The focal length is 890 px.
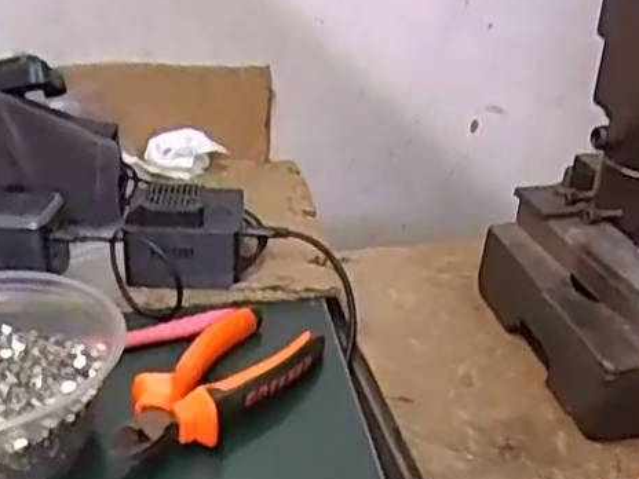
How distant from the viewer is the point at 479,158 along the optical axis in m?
0.82

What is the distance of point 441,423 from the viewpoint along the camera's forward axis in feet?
1.71

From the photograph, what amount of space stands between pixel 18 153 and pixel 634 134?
16.19 inches

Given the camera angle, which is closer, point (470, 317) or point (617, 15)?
point (617, 15)

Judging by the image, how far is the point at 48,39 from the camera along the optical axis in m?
0.74

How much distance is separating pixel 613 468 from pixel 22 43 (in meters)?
0.55

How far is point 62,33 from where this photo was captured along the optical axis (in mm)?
735

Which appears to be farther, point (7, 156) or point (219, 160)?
point (219, 160)

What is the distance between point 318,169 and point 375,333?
25.7 centimetres

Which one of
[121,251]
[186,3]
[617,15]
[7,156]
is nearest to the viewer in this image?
[617,15]

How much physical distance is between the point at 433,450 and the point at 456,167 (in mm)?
383

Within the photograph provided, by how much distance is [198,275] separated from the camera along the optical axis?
58.7 cm

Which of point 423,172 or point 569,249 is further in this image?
point 423,172

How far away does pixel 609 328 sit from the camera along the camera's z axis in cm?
52.2

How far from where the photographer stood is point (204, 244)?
0.58m

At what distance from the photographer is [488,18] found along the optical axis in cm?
75.7

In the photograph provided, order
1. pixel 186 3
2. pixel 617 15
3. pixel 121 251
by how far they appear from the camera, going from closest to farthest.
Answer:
1. pixel 617 15
2. pixel 121 251
3. pixel 186 3

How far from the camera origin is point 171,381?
0.47 m

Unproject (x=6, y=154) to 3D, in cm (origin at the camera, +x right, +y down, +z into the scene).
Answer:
(-22.1, -6.0, 63.0)

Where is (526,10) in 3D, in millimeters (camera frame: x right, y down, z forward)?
(172, -190, 743)

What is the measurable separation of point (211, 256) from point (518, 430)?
221 mm

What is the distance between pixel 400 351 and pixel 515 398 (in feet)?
0.27

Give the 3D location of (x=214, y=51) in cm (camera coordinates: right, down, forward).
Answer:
(-8.7, -15.6, 74.3)
